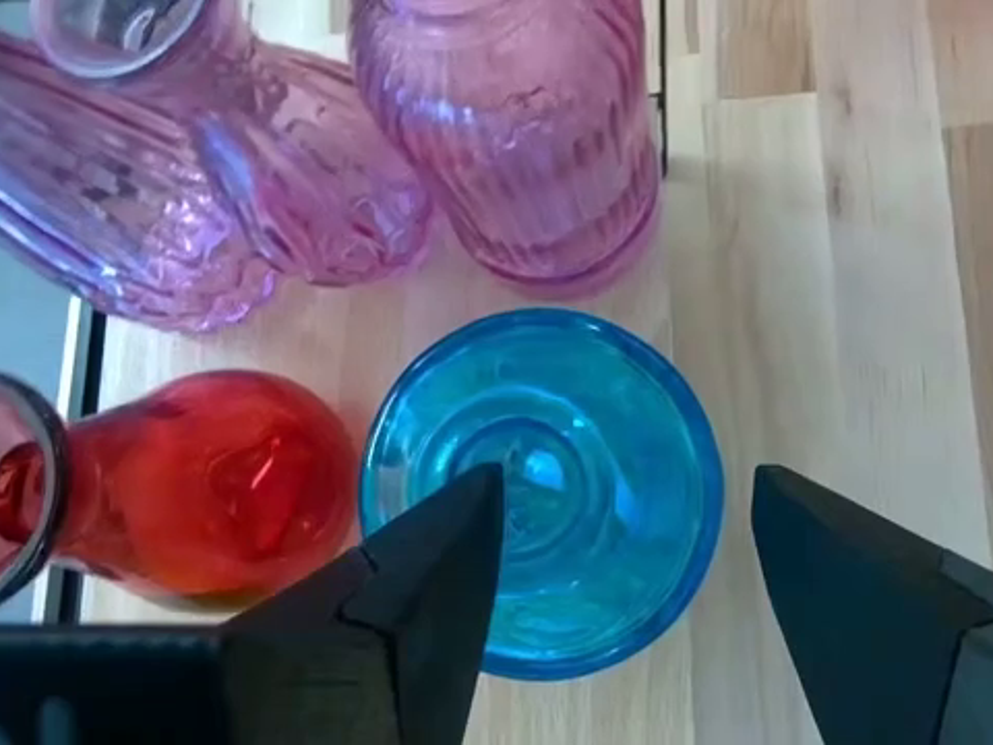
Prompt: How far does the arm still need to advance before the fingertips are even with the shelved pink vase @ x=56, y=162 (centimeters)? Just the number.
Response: 6.1

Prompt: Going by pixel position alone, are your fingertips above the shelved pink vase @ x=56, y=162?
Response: no

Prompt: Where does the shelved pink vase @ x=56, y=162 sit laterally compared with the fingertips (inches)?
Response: 5.1 left

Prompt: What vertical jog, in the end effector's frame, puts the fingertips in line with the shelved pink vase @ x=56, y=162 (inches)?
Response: 2.0 up

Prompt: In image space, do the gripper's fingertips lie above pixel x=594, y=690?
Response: yes

